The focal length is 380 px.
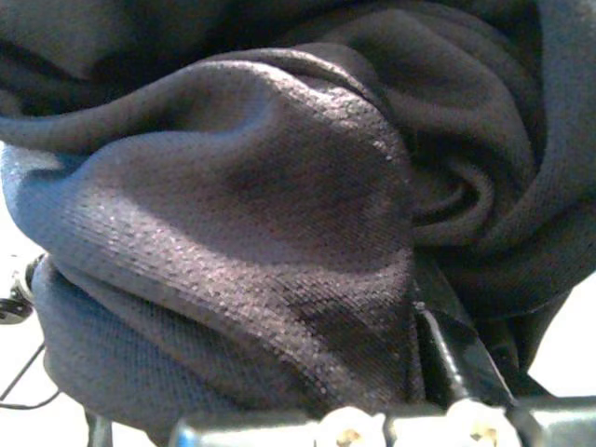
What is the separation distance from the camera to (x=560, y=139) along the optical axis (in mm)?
56

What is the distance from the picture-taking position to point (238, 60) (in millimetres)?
53

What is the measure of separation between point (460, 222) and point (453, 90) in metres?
0.023

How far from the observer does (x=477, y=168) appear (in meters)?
0.065

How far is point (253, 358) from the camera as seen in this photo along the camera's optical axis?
5.0 centimetres

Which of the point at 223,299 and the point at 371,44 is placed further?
the point at 371,44

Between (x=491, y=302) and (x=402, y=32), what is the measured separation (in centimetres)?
5.2

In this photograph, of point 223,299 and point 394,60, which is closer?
point 223,299

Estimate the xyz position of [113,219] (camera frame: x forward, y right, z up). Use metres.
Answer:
(0.050, -0.025, 0.000)

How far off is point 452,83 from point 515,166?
0.058 feet

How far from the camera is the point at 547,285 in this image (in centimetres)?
6.6

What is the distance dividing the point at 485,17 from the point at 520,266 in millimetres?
46

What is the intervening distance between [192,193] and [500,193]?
51mm

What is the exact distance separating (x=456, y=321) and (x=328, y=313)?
0.077 ft

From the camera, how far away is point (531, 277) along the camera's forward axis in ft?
0.220

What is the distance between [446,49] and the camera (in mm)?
64

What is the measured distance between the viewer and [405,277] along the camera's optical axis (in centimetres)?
5.6

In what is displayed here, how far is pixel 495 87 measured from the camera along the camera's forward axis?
62 millimetres

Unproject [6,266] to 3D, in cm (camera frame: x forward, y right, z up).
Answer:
(29.1, -22.6, -3.7)

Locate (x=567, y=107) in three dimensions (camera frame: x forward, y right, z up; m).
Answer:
(0.055, 0.040, 0.016)
